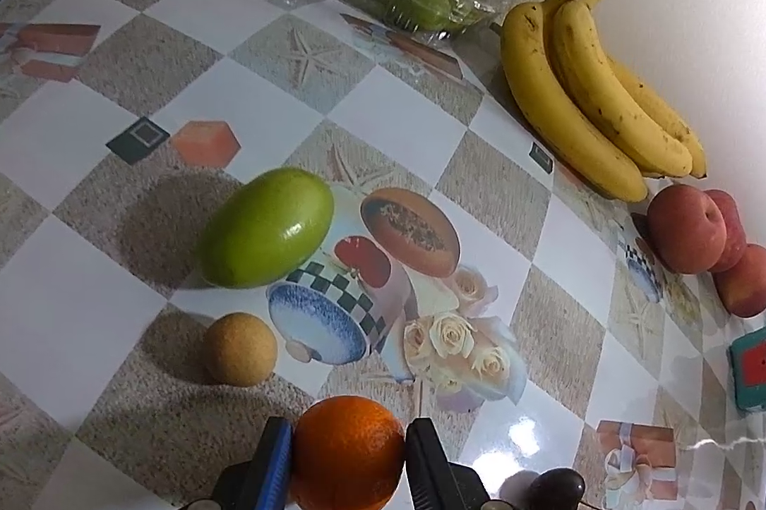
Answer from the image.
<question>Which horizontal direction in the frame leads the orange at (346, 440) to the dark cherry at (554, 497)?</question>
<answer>right</answer>
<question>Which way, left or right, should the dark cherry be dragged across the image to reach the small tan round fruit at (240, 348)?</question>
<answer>left</answer>
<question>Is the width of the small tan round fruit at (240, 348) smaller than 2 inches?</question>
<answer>yes</answer>
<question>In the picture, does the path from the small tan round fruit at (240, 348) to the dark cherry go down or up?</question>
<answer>down</answer>
